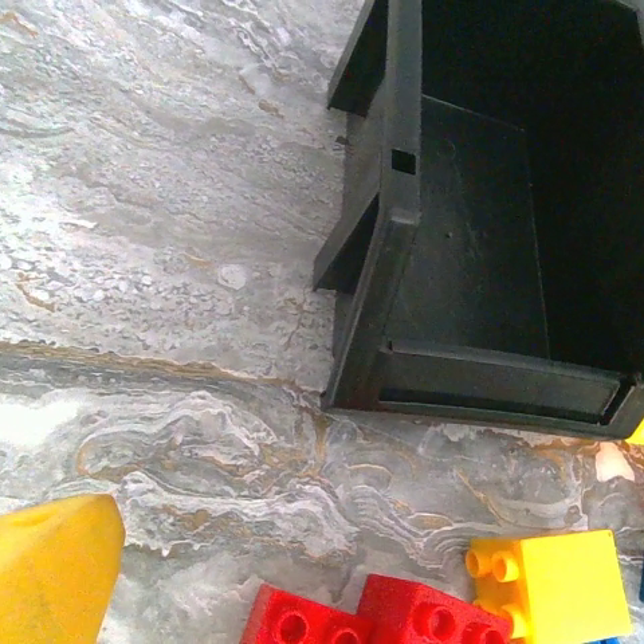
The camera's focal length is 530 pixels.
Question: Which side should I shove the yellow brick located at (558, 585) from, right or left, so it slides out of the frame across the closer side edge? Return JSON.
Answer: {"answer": "left"}

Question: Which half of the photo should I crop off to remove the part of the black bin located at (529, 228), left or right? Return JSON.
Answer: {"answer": "right"}

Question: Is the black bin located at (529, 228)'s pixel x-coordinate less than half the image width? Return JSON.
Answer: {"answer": "no"}

